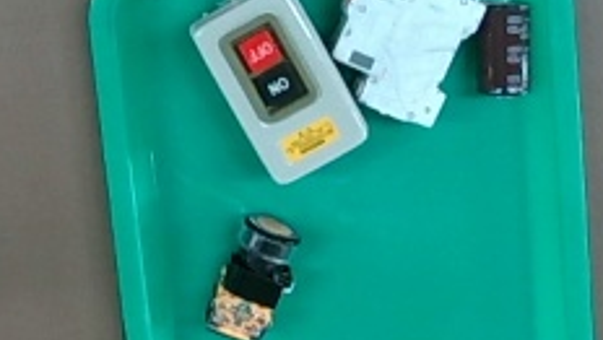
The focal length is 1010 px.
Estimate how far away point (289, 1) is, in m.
0.52
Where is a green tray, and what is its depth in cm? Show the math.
Position in the image: (443, 260)
Endpoints: (114, 244), (582, 196)
Span in the image = √((582 − 114)² + (244 − 196)²) = 470 px
Physical span ≈ 26.2 cm
Distance = focal length × physical span / span in the image = 1010 × 26.2 / 470 = 56.3 cm
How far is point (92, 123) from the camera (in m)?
0.57
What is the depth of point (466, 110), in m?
0.57
